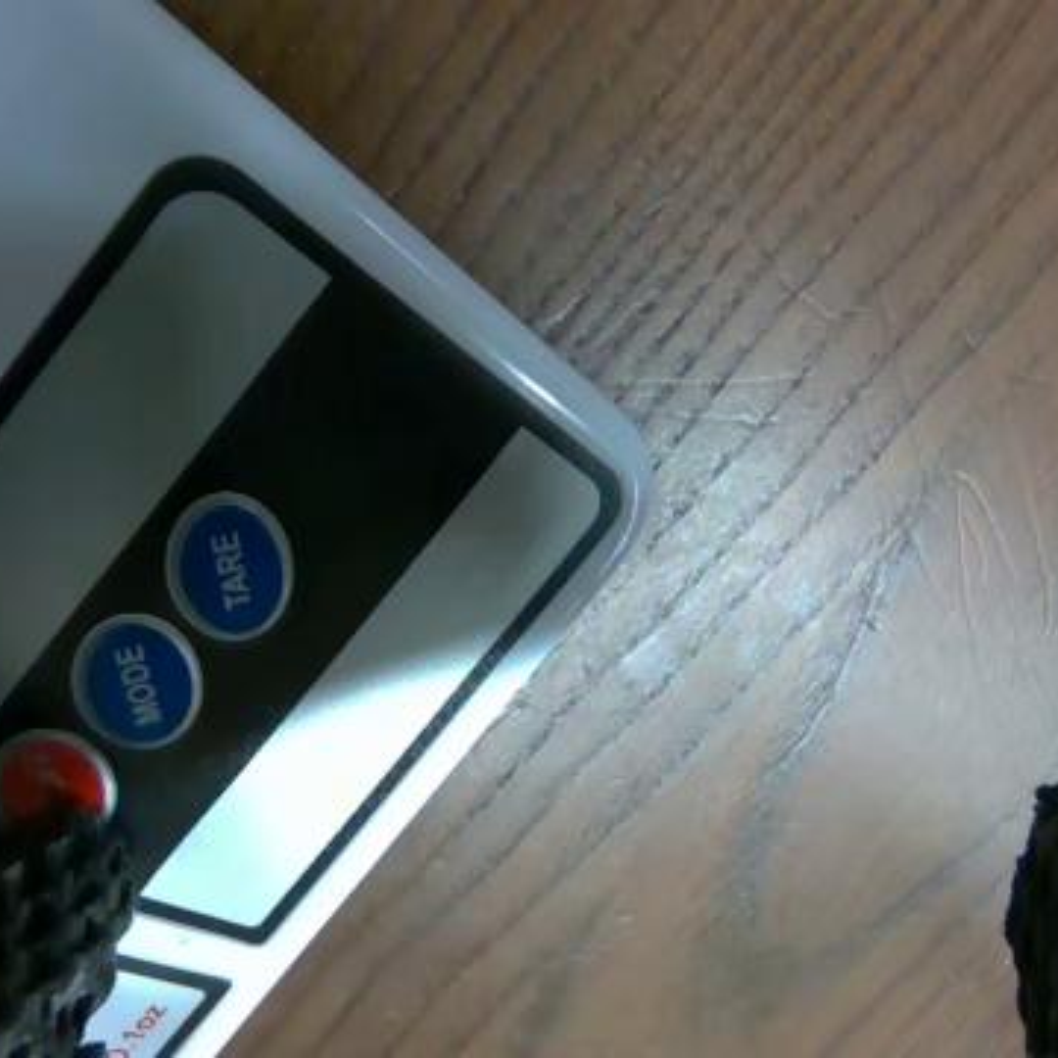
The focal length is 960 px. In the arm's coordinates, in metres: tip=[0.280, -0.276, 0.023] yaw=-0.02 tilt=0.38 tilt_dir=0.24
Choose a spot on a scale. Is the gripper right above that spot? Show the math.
Scale: at (139, 498)
Where the gripper would land: (500, 753)
Offset right in the picture: about -0.034 m
Offset up in the picture: about 0.039 m
Picture right, in the arm's axes = (cos(yaw), sin(yaw)) = (cos(-0.02), sin(-0.02)) = (1.000, -0.020)
Picture up, in the arm's axes = (-sin(yaw), cos(yaw)) = (0.020, 1.000)
Move = offset right * picture right + offset up * picture up = -0.034 * (1.000, -0.020) + 0.039 * (0.020, 1.000) = (-0.033, 0.040) m
Target = tip + move = (0.280, -0.276) + (-0.033, 0.040) = (0.247, -0.236) m
Length of the move = sqrt((-0.033)^2 + 0.040^2) = 0.052 m
Lined up (within 0.02 m)? 0.052 >= 0.02, so no
